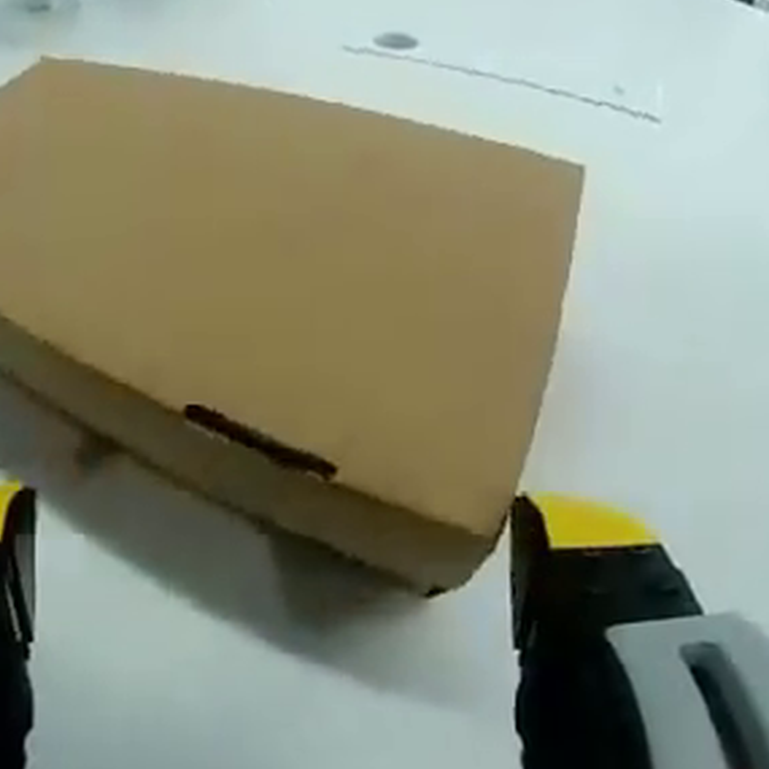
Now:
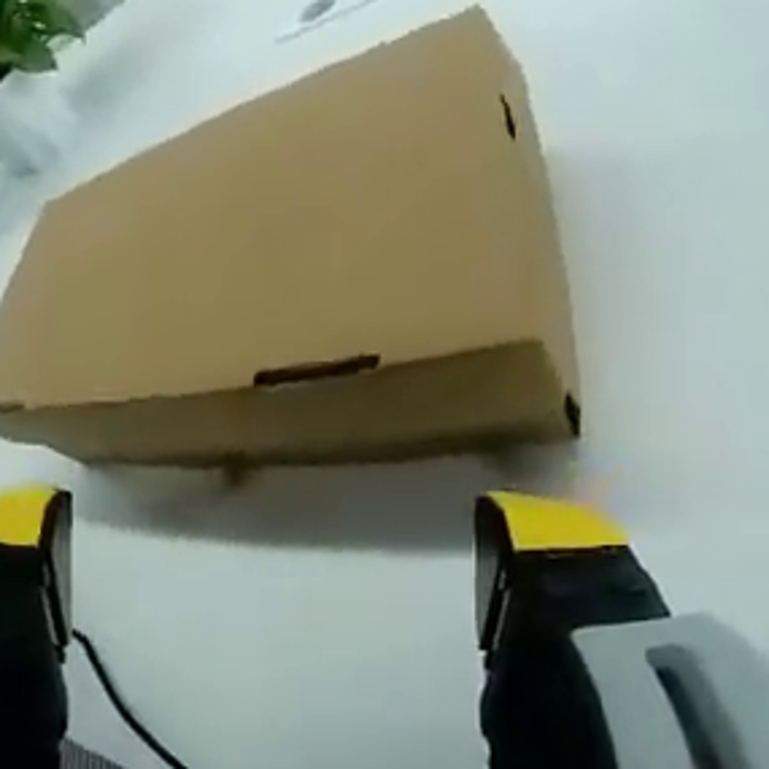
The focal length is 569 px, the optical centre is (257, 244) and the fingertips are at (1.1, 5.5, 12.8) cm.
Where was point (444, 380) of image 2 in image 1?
[356, 509]
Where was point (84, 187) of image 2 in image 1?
[91, 67]
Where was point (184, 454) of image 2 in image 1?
[52, 401]
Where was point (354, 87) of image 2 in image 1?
[419, 158]
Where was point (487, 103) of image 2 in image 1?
[548, 270]
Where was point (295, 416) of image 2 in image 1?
[195, 453]
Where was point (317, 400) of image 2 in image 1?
[229, 456]
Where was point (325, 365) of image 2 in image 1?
[273, 444]
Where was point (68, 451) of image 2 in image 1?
out of view
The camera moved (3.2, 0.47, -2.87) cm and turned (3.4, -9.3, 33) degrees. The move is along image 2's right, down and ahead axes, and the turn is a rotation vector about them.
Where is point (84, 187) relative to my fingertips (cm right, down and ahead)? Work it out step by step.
In image 1: (91, 67)
Lens distortion: too large to triangulate
Depth by eye ≈ 33.8 cm
Right of the camera ≈ -10.6 cm
Down from the camera ≈ -3.5 cm
Offset = (right, down, depth) − fingertips = (-10.6, -3.5, 33.8) − (1.1, 5.5, 12.8) = (-11.7, -9.0, 21.0) cm
Between the fingers? no
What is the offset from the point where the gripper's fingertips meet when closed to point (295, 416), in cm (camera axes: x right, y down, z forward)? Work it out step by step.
In image 1: (195, 453)
Lens distortion: small
With the camera's turn undone = (195, 453) rotated by (-3.4, 9.3, -33) degrees = (420, 467)
Parallax in x = 420 − 295 = 125 px
Pixels from centre = 420 − 257 = 163 px
Depth = (focal length × move right − pixels from centre × move ahead) / parallax = (569 × 3.2 − 163 × (-2.87)) / 125 = (1820.8 − (-467.81)) / 125 = 2288.61 / 125 = 18.3 cm
Right of the camera ≈ 1.3 cm
Down from the camera ≈ 5.7 cm
Offset = (right, down, depth) − fingertips = (1.3, 5.7, 18.3) − (1.1, 5.5, 12.8) = (0.2, 0.2, 5.5) cm
Between the fingers? no
